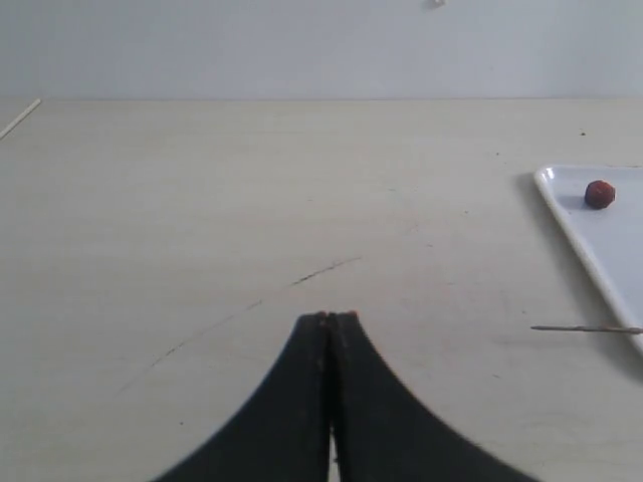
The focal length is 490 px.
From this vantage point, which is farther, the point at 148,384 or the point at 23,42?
the point at 23,42

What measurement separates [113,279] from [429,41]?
484 millimetres

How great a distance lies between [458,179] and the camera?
1.680 feet

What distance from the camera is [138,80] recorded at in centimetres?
66.9

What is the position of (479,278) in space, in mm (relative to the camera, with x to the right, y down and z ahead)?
(125, 47, 387)

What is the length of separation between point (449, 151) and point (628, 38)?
309 mm

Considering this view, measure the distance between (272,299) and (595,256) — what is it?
0.868 feet

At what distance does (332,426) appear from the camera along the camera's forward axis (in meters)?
0.105

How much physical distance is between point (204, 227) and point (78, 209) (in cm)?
12.6

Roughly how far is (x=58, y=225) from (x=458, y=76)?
0.519 meters

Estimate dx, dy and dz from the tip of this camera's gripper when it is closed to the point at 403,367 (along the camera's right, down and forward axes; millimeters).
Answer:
(52, 64, 199)

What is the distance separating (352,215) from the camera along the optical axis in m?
0.458

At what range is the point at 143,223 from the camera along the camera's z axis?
44.9 centimetres

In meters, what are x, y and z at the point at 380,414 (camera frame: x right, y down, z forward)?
(0.009, 0.029, 0.074)

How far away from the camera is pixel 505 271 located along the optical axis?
1.292 feet

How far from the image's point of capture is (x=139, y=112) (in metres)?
0.651

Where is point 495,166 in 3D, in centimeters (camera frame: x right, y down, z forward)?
(18.9, -5.6, 53.4)

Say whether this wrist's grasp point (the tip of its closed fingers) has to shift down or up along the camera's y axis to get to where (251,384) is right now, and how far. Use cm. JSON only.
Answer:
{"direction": "down", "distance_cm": 7.1}

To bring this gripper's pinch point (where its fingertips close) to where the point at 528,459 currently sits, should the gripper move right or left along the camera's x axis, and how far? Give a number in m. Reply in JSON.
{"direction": "right", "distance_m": 0.111}

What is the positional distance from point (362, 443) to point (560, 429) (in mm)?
269

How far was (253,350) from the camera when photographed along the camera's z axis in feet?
1.079

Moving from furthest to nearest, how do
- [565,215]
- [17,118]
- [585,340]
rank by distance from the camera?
[17,118] → [565,215] → [585,340]

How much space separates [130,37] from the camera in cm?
63.4

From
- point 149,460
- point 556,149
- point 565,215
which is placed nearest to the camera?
point 149,460

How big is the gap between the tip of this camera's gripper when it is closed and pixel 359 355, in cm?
2.8

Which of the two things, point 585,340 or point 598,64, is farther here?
point 598,64

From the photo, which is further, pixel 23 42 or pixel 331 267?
pixel 23 42
